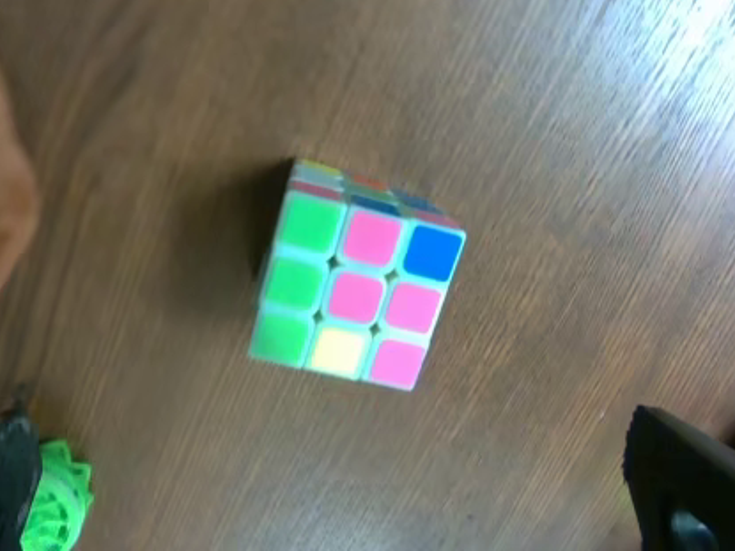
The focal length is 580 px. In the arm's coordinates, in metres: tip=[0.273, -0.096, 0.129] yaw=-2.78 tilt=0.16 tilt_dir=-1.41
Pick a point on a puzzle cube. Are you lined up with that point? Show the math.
Puzzle cube: pixel (367, 247)
Going straight down, the gripper lands at: (309, 270)
Error right in the image ≈ 0.018 m
Error up in the image ≈ 0.007 m
Image right, in the arm's axes = (cos(yaw), sin(yaw)) = (cos(-2.78), sin(-2.78)) = (-0.935, -0.354)
Image up, in the arm's axes = (-sin(yaw), cos(yaw)) = (0.354, -0.935)
Move = error right · image right + error up · image up = 0.018 · (-0.935, -0.354) + 0.007 · (0.354, -0.935) = (-0.014, -0.013) m
Target = tip + move = (0.273, -0.096) + (-0.014, -0.013) = (0.259, -0.109) m
Distance to move = √((-0.014)² + (-0.013)²) = 0.019 m
Lined up (within 0.02 m)? 0.019 < 0.02, so yes
